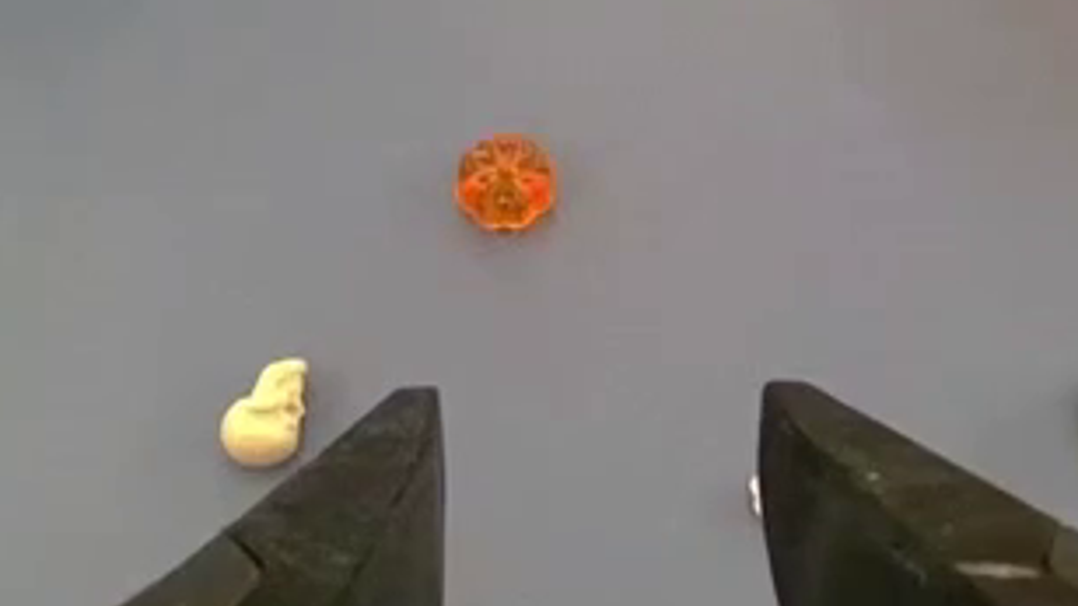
Is the width of the orange pumpkin greater than 4.5cm?
=> no
The cream skull is the goal: which vertical direction on screen gets the orange pumpkin there?
=> down
quick one: does the cream skull move right or left to get to the orange pumpkin?
=> right
